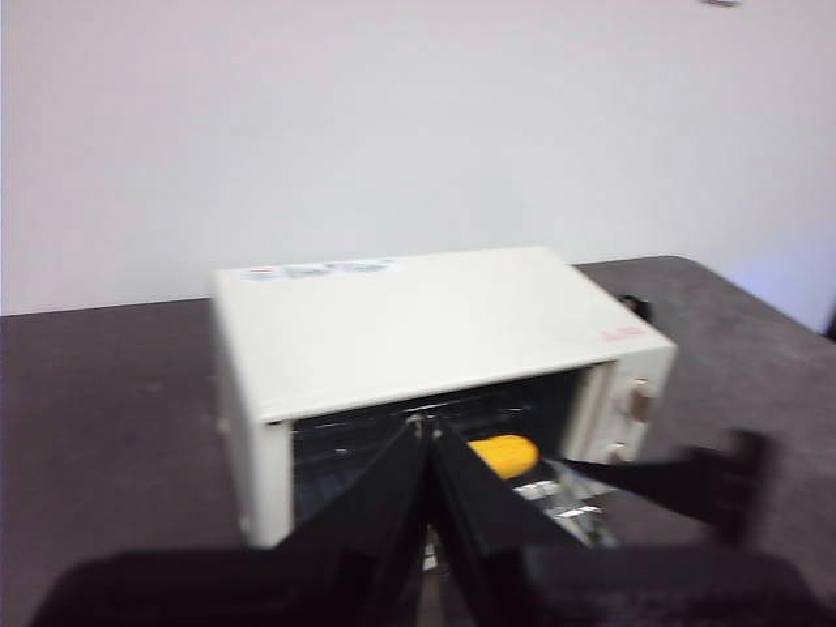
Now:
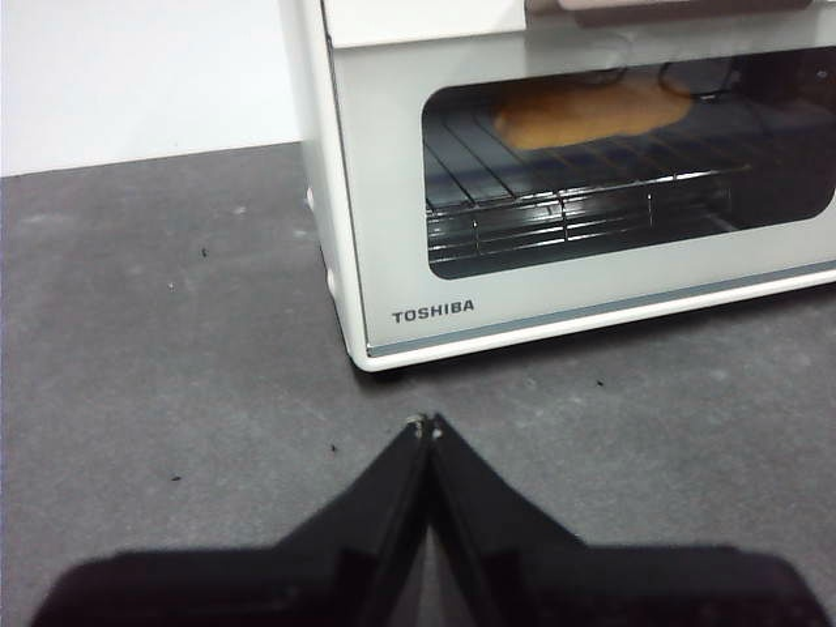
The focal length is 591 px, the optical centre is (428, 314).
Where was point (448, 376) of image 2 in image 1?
hidden
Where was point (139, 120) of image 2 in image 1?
[63, 282]
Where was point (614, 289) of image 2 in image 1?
hidden
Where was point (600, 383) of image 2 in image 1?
hidden
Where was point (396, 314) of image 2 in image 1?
hidden
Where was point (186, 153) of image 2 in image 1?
[102, 307]
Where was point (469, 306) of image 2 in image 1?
hidden
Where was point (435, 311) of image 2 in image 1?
hidden
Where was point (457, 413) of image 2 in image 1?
hidden
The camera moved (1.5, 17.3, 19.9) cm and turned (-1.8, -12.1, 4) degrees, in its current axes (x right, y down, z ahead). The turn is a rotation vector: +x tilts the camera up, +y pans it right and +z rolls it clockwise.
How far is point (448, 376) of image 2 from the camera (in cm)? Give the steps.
Match in image 1: hidden, so can't triangulate
Estimated depth ≈ 33.3 cm
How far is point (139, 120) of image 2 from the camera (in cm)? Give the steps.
Match in image 1: (63, 282)
Lens distortion: small
Corrected for the turn = (63, 282) rotated by (1.8, 12.1, -4) degrees = (215, 286)
Parallax in y = 286 - 120 = 166 px
Pixels from centre = 286 - 314 = -28 px
Depth = (focal length * move down - pixels from centre * move ahead) / parallax = (591 * 17.3 - (-28) * 19.9) / 166 = (10224.3 - (-557.2)) / 166 = 10781.5 / 166 = 64.9 cm
